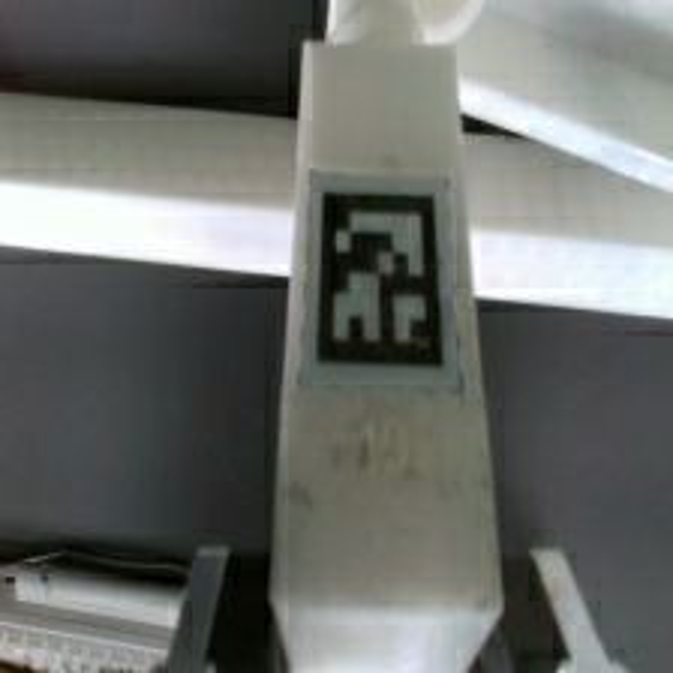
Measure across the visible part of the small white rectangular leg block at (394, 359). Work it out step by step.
Real size ≈ 3.1 cm
Edges: (286, 359), (476, 359)
Apparent size = 476 - 286 = 190 px
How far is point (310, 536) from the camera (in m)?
0.069
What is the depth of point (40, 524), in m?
0.394
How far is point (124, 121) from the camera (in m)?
0.183
